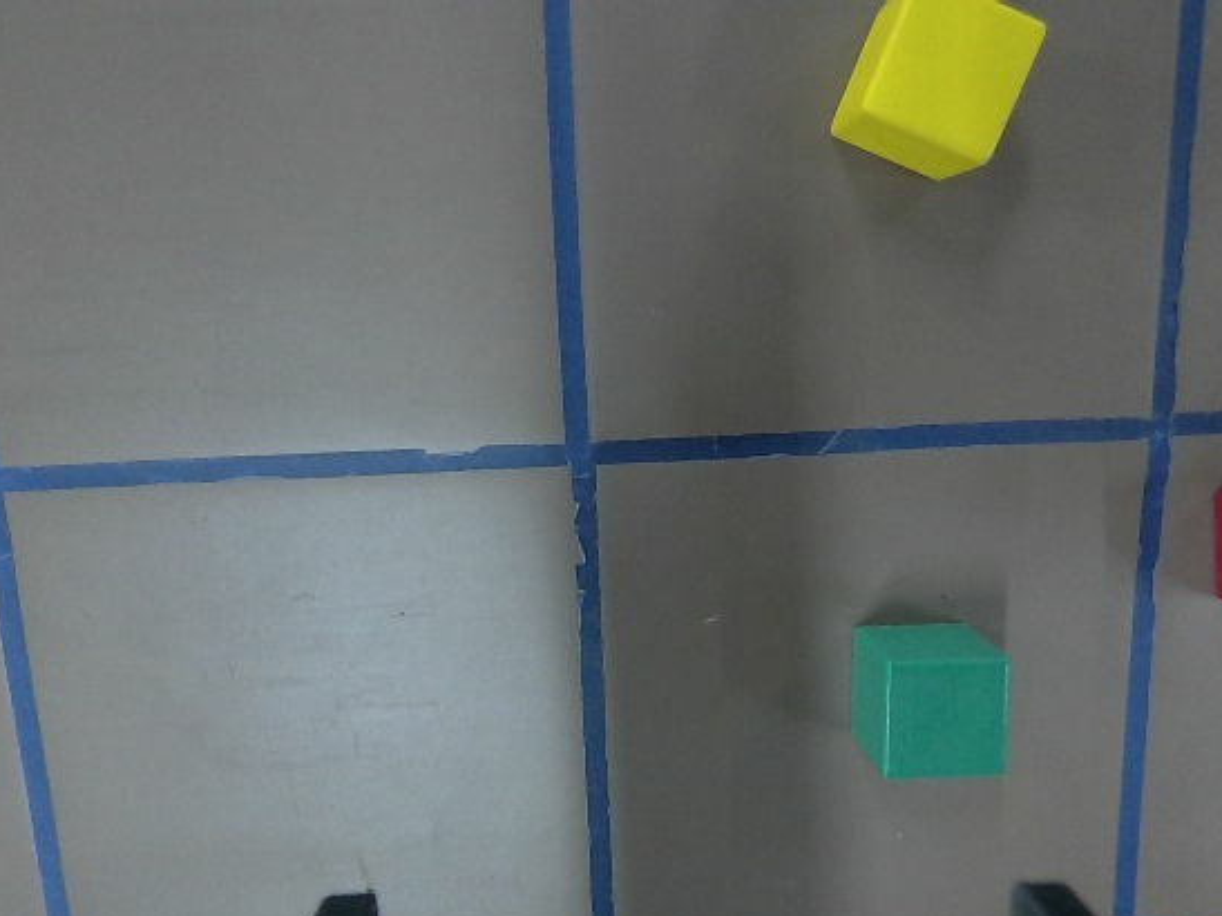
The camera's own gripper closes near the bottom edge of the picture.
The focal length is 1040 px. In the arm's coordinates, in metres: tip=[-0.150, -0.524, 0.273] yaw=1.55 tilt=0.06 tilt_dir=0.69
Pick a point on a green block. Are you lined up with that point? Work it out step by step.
Green block: at (930, 682)
Going straight down, the gripper lands at: (613, 569)
Gap right in the image ~ 0.120 m
Gap up in the image ~ -0.038 m
Image right, in the arm's axes = (cos(yaw), sin(yaw)) = (cos(1.55), sin(1.55)) = (0.021, 1.000)
Image up, in the arm's axes = (-sin(yaw), cos(yaw)) = (-1.000, 0.021)
Move = gap right * image right + gap up * image up = 0.120 * (0.021, 1.000) + (-0.038) * (-1.000, 0.021) = (0.041, 0.119) m
Target = tip + move = (-0.150, -0.524) + (0.041, 0.119) = (-0.109, -0.405) m
Distance to move = sqrt(0.041**2 + 0.119**2) = 0.126 m
Lined up (within 0.02 m)? 0.126 >= 0.02, so no
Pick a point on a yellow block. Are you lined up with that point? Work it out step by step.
Yellow block: at (941, 72)
Going straight down, the gripper lands at: (613, 569)
Gap right in the image ~ 0.113 m
Gap up in the image ~ 0.181 m
Image right, in the arm's axes = (cos(yaw), sin(yaw)) = (cos(1.55), sin(1.55)) = (0.021, 1.000)
Image up, in the arm's axes = (-sin(yaw), cos(yaw)) = (-1.000, 0.021)
Move = gap right * image right + gap up * image up = 0.113 * (0.021, 1.000) + 0.181 * (-1.000, 0.021) = (-0.179, 0.117) m
Target = tip + move = (-0.150, -0.524) + (-0.179, 0.117) = (-0.329, -0.407) m
Distance to move = sqrt((-0.179)**2 + 0.117**2) = 0.214 m
Lined up (within 0.02 m)? 0.214 >= 0.02, so no
